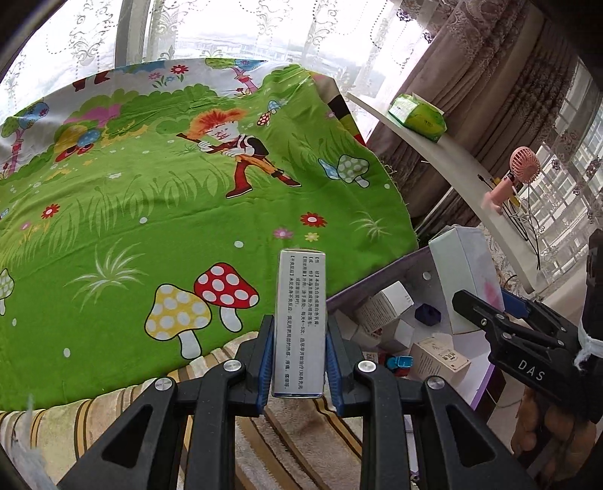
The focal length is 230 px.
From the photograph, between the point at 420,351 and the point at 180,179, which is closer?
the point at 180,179

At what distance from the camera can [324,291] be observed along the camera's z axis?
11.2 centimetres

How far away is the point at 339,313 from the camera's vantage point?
0.31 metres

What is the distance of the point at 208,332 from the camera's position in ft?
0.63

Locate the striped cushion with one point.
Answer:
(113,411)

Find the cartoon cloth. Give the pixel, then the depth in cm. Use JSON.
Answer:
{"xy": [150, 211], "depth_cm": 24.1}

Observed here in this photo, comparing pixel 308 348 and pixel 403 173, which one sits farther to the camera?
pixel 403 173

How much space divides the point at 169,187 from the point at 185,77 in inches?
14.06

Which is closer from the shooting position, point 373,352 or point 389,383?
point 389,383

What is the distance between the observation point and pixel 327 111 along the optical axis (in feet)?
1.15

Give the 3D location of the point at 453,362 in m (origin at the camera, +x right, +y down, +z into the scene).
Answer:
(0.229, 0.149, 0.261)

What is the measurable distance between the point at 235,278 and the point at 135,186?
0.20 m

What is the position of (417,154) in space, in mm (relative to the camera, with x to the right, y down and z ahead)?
(583, -514, 938)

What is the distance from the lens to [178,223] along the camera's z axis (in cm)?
24.4

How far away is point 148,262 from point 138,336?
0.261ft

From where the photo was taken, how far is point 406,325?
0.33 meters

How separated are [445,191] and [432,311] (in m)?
0.98

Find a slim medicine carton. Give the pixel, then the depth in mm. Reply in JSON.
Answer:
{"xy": [300, 324], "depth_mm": 104}

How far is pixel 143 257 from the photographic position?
208 millimetres

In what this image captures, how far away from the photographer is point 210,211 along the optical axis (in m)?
0.27
